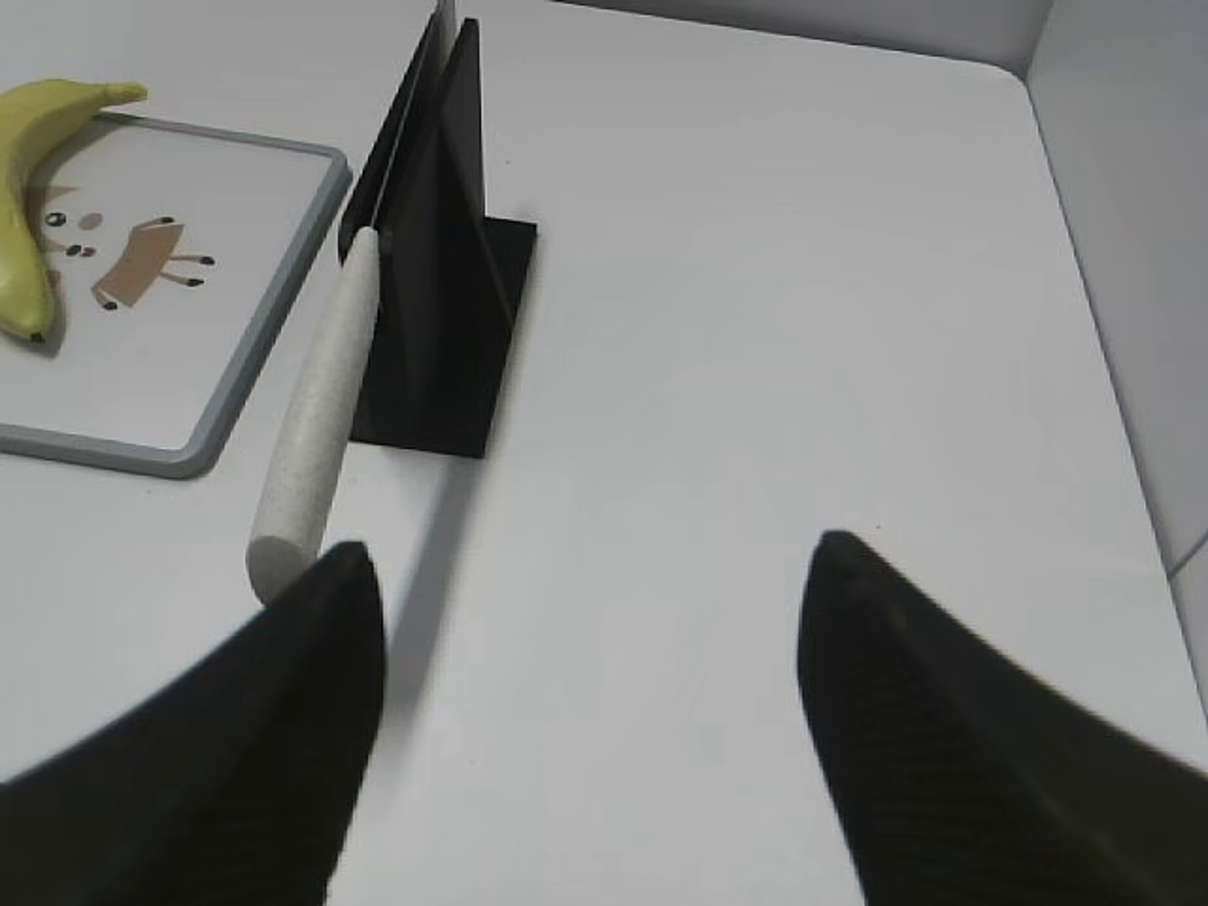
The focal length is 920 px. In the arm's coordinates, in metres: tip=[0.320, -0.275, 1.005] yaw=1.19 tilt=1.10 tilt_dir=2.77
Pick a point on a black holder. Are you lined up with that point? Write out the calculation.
Black holder: pixel (444, 284)
Going straight down, the gripper lands: below the image
Offset right in the image ~ -0.065 m
Offset up in the image ~ 0.249 m
Image right, in the arm's axes = (cos(yaw), sin(yaw)) = (cos(1.19), sin(1.19)) = (0.372, 0.928)
Image up, in the arm's axes = (-sin(yaw), cos(yaw)) = (-0.928, 0.372)
Move = offset right * image right + offset up * image up = -0.065 * (0.372, 0.928) + 0.249 * (-0.928, 0.372) = (-0.255, 0.032) m
Goal = tip + move = (0.320, -0.275) + (-0.255, 0.032) = (0.065, -0.243) m
Distance to move = sqrt((-0.255)**2 + 0.032**2) = 0.257 m
Lined up (within 0.02 m)? 0.257 >= 0.02, so no
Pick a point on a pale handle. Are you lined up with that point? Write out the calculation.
Pale handle: pixel (323, 404)
Going straight down, the gripper lands: below the image
Offset right in the image ~ -0.082 m
Offset up in the image ~ 0.125 m
Image right, in the arm's axes = (cos(yaw), sin(yaw)) = (cos(1.19), sin(1.19)) = (0.372, 0.928)
Image up, in the arm's axes = (-sin(yaw), cos(yaw)) = (-0.928, 0.372)
Move = offset right * image right + offset up * image up = -0.082 * (0.372, 0.928) + 0.125 * (-0.928, 0.372) = (-0.147, -0.030) m
Goal = tip + move = (0.320, -0.275) + (-0.147, -0.030) = (0.173, -0.305) m
Distance to move = sqrt((-0.147)**2 + (-0.030)**2) = 0.150 m
Lined up (within 0.02 m)? 0.150 >= 0.02, so no
